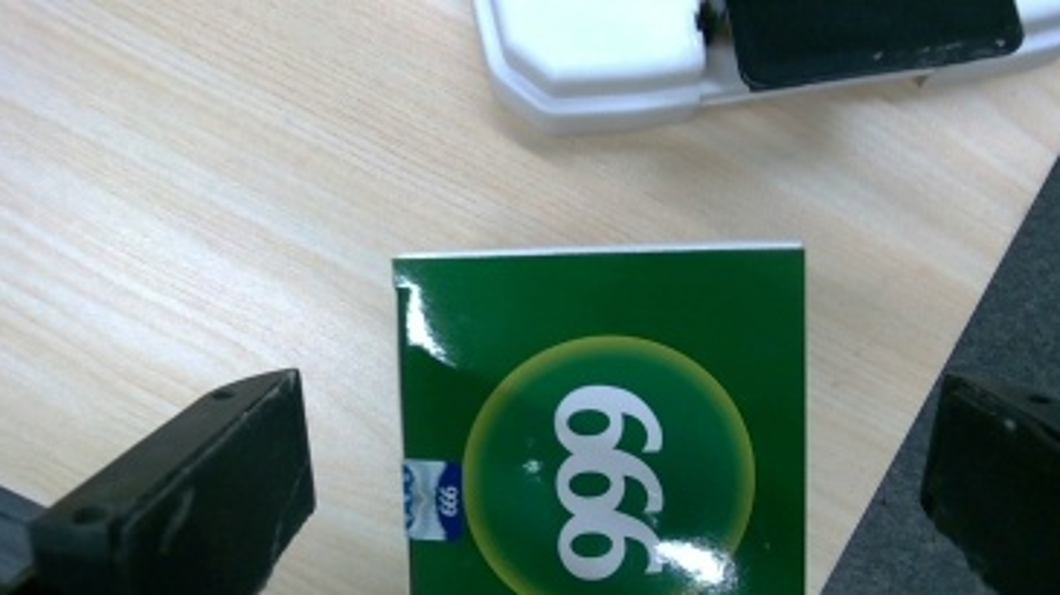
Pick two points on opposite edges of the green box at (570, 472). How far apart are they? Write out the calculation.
Actual span ≈ 7.3 cm
Endpoints: (406, 476), (804, 467)
Span in pixels = √((804 − 406)² + (476 − 467)²) = 398 px
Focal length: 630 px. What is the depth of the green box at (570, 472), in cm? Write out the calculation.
Distance from the camera = focal length × actual span ÷ span in pixels = 630 × 7.3 ÷ 398 = 11.6 cm
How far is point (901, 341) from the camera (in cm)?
19.1
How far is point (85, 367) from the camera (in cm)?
19.0
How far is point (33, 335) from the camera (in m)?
0.189
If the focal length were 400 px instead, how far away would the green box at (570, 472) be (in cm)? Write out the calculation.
Distance from the camera = focal length × actual span ÷ span in pixels = 400 × 7.3 ÷ 398 = 7.3 cm
